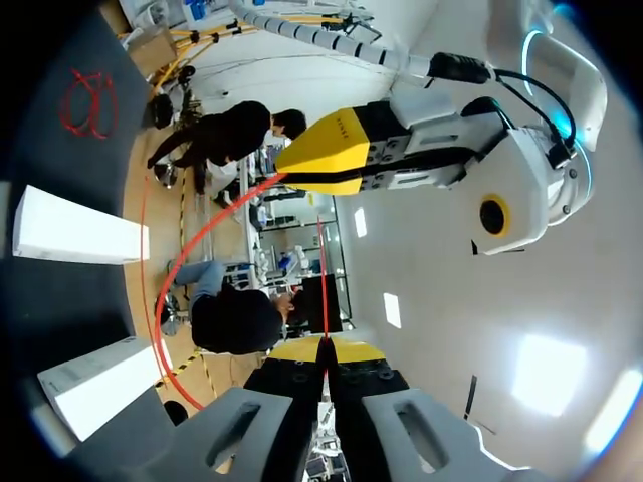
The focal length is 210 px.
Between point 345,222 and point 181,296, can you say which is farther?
point 345,222

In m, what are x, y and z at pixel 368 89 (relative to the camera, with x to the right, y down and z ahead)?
(0.582, -2.187, 2.356)

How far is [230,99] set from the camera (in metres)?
2.069

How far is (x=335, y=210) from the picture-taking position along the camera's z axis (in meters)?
5.872

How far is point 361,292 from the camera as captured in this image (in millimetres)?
5290

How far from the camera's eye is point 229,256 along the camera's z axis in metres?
3.168

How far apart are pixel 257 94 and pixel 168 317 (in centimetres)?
269.7

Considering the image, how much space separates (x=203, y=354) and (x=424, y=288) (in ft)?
8.873

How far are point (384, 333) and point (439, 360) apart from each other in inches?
76.53

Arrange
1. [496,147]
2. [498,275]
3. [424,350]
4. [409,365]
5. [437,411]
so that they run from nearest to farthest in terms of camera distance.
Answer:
[437,411] < [496,147] < [498,275] < [424,350] < [409,365]

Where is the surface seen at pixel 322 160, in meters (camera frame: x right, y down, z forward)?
(-0.002, -0.040, 0.095)

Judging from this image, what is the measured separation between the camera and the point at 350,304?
6010 millimetres

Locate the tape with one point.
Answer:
[160,312]

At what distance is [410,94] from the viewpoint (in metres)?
0.080

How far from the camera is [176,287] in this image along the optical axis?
1511 millimetres

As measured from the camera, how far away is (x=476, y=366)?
145.1cm

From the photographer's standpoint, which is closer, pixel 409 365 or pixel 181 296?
pixel 181 296

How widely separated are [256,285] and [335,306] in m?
0.821
